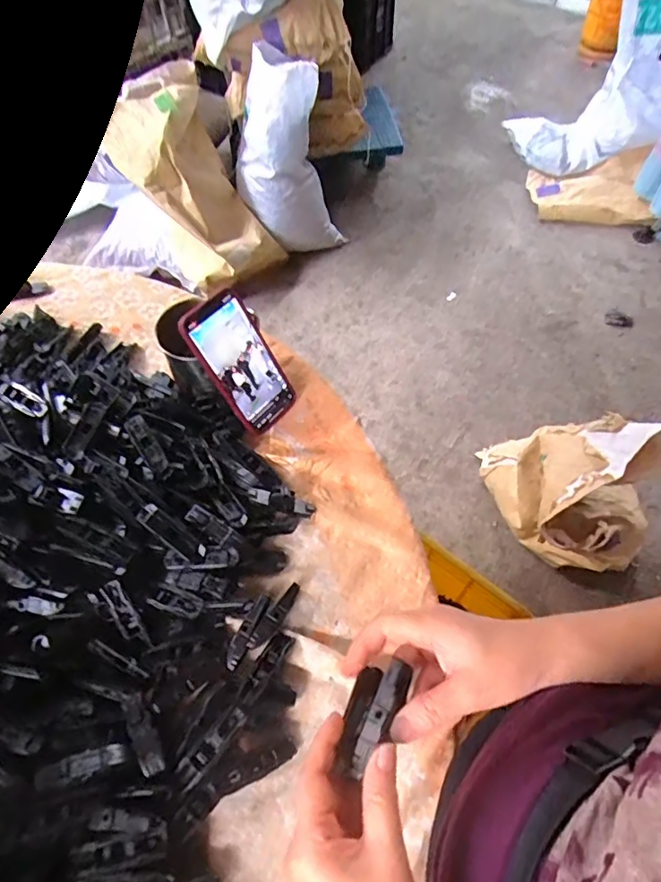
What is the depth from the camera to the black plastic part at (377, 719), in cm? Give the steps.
Opposite edges: (395, 658), (349, 778)
True size across the view ≈ 8.2 cm
Size in the image = √((395 − 349)² + (778 − 658)²) = 129 px
Focal length ≈ 510 px
Depth = focal length × true size ÷ size in the image = 510 × 8.2 ÷ 129 = 32.4 cm
